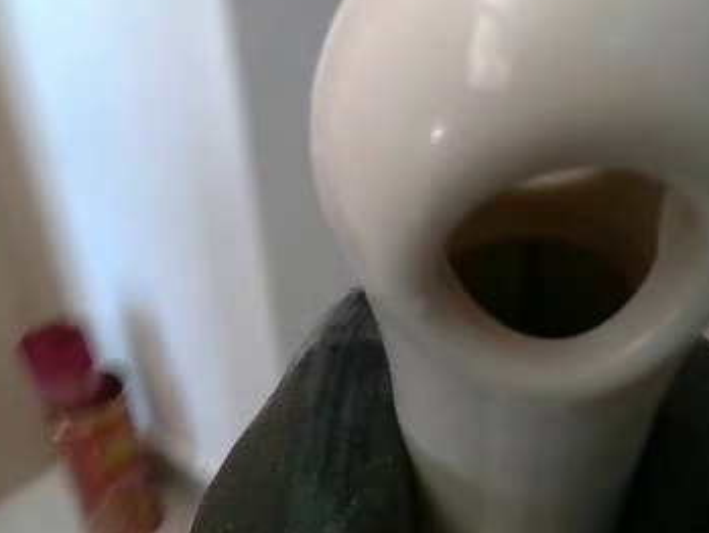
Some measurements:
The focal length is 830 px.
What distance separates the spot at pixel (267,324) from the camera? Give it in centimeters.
87.6 cm

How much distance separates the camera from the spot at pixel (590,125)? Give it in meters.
0.064 m

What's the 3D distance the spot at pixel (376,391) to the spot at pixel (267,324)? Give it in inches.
32.1 in

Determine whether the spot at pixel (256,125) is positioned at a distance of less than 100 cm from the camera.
yes

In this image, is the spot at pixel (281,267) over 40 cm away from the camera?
yes

